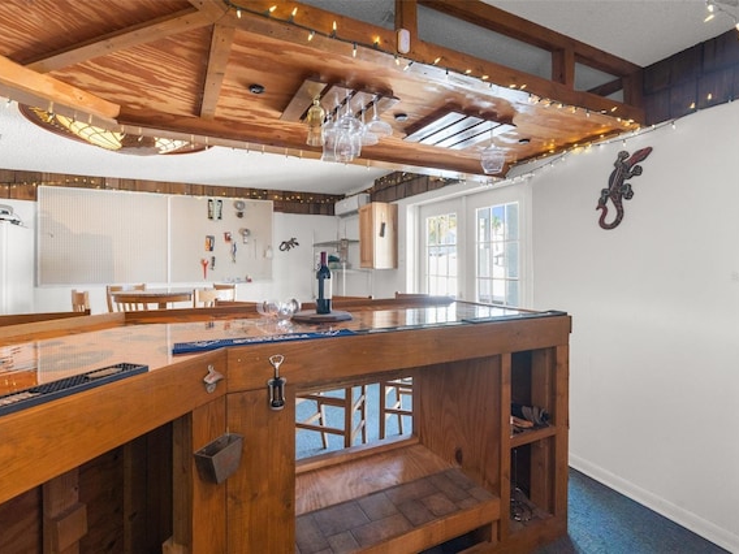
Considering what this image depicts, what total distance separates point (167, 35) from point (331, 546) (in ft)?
5.87

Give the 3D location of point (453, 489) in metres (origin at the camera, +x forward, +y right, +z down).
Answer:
(1.49, 0.33, 0.84)

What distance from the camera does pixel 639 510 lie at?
210 cm

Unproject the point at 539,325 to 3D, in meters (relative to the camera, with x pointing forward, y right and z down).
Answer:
(1.55, 0.69, 0.20)

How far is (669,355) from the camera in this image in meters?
2.07

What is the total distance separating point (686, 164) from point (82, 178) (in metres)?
5.80

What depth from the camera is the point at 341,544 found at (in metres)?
1.19

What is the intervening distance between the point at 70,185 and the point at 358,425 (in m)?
4.52

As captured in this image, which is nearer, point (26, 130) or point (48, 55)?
point (48, 55)

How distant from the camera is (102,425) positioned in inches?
25.3

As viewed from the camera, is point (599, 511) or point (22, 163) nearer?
point (599, 511)

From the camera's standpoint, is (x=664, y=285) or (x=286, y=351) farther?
(x=664, y=285)

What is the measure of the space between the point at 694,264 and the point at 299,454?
260 centimetres

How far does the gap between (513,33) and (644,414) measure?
2145 millimetres

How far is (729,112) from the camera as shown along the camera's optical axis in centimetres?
183

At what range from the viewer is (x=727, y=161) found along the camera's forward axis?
1831 millimetres

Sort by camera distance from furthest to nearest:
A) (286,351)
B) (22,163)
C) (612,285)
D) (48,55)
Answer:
1. (22,163)
2. (612,285)
3. (48,55)
4. (286,351)

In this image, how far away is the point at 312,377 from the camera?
1.09m

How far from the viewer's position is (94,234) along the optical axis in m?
4.55

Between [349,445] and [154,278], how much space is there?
3893 millimetres

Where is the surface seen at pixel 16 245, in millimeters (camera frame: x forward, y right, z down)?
(3912, -3771, -340)

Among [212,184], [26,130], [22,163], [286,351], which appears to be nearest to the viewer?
[286,351]

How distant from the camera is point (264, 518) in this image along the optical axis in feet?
3.35
